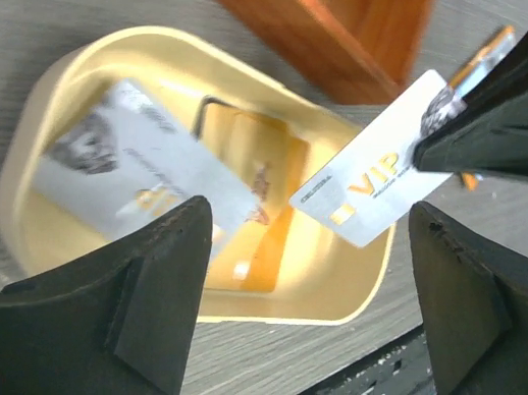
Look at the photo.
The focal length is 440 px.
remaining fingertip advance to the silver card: 29 millimeters
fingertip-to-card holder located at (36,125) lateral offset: left by 80 millimeters
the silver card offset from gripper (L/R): left by 73 millimeters
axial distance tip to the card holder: 6 millimeters
